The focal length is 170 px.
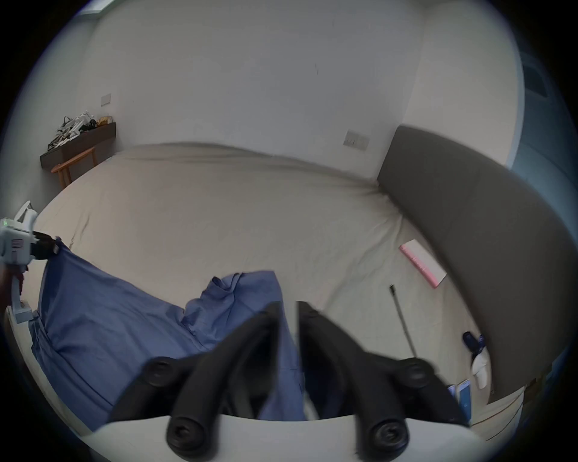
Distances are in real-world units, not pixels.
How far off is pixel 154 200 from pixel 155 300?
38.3cm

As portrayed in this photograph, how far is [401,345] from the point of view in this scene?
0.863 ft

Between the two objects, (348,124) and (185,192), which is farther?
(348,124)

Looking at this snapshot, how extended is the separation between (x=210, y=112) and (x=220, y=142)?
229 mm

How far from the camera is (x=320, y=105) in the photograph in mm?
873

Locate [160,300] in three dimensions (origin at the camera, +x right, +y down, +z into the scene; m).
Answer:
(-0.240, 0.129, 0.243)

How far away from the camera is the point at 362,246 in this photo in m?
0.504

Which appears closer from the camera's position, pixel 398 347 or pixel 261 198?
pixel 398 347

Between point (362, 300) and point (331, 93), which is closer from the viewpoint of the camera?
point (362, 300)

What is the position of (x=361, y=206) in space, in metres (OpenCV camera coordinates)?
(0.333, -0.115, 0.741)

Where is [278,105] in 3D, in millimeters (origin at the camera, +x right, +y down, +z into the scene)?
(-70, -786, 874)

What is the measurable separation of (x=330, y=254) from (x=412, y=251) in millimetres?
379

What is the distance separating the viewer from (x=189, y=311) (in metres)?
0.236

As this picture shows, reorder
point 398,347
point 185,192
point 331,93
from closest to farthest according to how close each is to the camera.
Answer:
point 398,347
point 185,192
point 331,93

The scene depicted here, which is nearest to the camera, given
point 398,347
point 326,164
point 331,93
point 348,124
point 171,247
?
point 398,347

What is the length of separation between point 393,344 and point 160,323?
0.449 meters

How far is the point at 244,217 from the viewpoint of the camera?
19.35 inches

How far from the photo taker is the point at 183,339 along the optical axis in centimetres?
19.7

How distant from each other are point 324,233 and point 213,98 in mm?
1091

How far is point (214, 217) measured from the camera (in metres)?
0.464

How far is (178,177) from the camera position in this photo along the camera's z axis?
0.601m

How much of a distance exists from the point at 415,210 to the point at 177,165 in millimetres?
1242

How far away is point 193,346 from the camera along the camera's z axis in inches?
7.66
